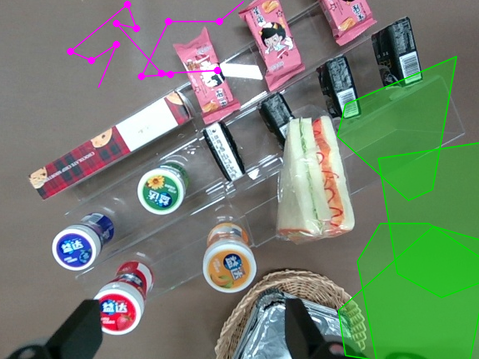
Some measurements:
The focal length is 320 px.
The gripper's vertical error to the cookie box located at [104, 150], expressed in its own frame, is 7.3 centimetres up.
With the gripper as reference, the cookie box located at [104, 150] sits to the left.
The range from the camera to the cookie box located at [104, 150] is 42.7 centimetres.
